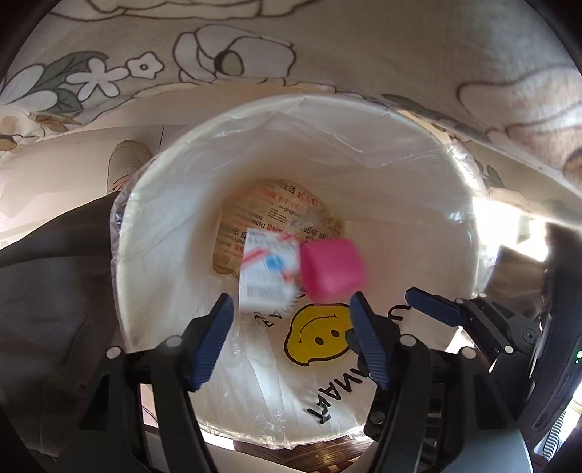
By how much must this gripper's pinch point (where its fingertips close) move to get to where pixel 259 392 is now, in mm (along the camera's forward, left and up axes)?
(20, 28, -88)

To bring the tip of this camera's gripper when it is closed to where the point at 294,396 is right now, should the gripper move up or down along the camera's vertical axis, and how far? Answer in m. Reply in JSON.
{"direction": "down", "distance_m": 0.108}

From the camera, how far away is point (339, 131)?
106 mm

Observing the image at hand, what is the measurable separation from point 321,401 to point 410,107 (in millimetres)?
226

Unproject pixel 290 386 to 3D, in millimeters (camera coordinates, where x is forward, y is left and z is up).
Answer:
(181, 4, -138)

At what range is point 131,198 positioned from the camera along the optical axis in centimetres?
6.6

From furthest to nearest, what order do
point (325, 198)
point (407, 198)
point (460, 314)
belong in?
point (325, 198) → point (407, 198) → point (460, 314)

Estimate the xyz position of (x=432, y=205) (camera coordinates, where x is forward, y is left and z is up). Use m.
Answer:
(0.153, -0.112, 0.030)

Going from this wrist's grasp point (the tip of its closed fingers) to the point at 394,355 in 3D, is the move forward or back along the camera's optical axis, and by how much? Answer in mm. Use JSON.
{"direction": "back", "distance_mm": 63}

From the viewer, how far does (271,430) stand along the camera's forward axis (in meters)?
0.125

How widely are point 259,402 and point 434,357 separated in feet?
0.455

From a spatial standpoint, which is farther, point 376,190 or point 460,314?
point 376,190

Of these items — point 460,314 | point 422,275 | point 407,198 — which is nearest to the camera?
point 460,314

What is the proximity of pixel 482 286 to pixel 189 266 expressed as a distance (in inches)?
9.94

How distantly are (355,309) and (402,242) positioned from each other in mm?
143

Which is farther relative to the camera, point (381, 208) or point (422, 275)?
point (381, 208)

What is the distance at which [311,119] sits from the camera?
9.2 centimetres

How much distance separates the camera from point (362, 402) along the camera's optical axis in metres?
0.168

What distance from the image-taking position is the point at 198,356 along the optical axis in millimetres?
67

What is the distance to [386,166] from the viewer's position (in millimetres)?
143

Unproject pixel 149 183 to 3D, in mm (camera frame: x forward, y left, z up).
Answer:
(69, 55, 22)

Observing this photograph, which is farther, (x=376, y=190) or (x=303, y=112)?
(x=376, y=190)

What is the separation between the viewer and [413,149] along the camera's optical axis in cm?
11.0

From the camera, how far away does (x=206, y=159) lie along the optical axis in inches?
3.62

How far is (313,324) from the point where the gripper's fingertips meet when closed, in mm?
144

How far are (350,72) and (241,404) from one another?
0.660 ft

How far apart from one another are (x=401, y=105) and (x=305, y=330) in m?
0.244
